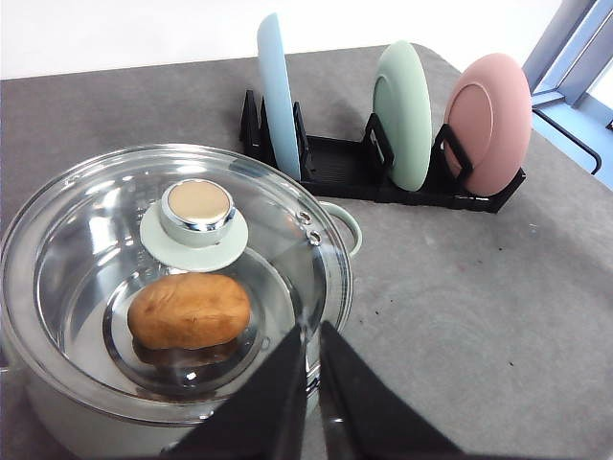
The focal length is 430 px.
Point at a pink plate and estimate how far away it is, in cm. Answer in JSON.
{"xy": [488, 114], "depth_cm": 57.5}
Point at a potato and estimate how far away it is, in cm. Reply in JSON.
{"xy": [186, 310], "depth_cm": 33.3}
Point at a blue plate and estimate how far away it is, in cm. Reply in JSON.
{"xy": [273, 71], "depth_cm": 46.0}
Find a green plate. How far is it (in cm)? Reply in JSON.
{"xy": [400, 100], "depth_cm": 52.1}
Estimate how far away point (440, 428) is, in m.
0.428
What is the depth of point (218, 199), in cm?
28.5
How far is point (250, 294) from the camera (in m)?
0.431
